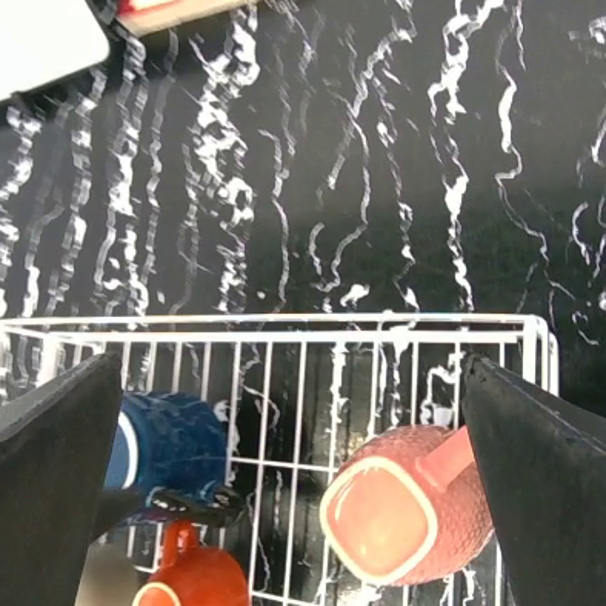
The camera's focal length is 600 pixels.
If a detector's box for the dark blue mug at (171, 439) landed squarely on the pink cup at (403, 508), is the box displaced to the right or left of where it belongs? right
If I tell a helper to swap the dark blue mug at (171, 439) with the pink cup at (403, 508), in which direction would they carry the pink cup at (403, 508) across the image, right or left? left
